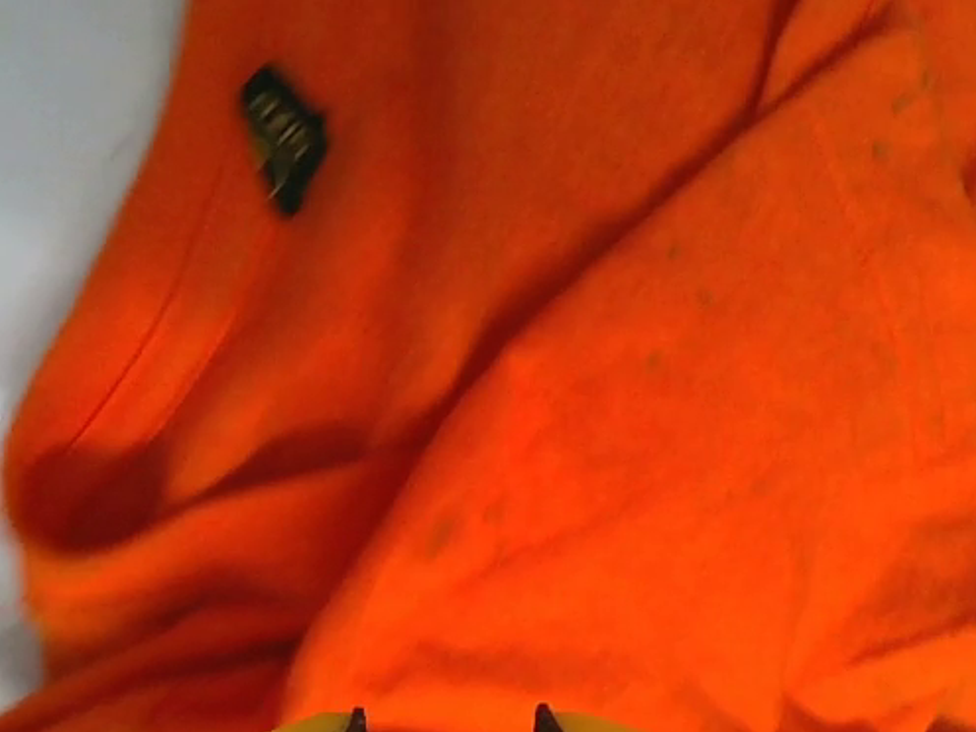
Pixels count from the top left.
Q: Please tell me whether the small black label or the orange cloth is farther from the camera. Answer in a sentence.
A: Checking the small black label against the orange cloth, the farther from the camera turns out to be the orange cloth.
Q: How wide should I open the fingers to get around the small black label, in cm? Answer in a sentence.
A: The small black label is approximately 1.2 cm in width.
